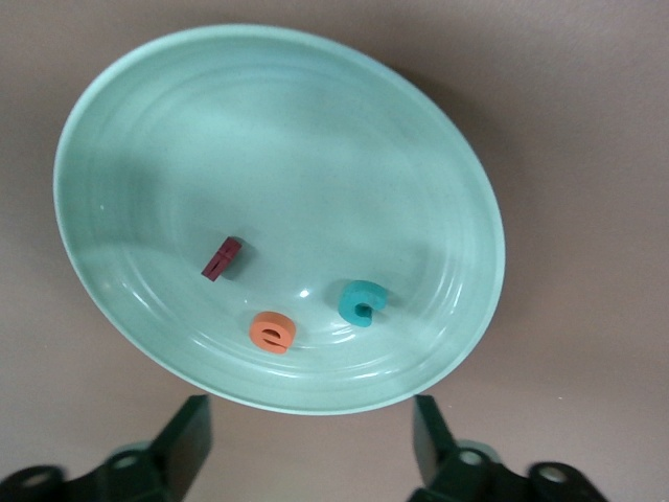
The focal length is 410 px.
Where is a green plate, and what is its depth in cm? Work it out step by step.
Location: (262, 137)
Endpoints: (69, 115), (488, 325)
Apparent span = sqrt((488 - 69)^2 + (325 - 115)^2) = 469 px
Real span ≈ 18.8 cm
Depth = focal length * real span / apparent span = 410 * 18.8 / 469 = 16.4 cm
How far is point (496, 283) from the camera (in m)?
0.17
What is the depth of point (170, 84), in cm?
15.2
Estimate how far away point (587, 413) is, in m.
0.24
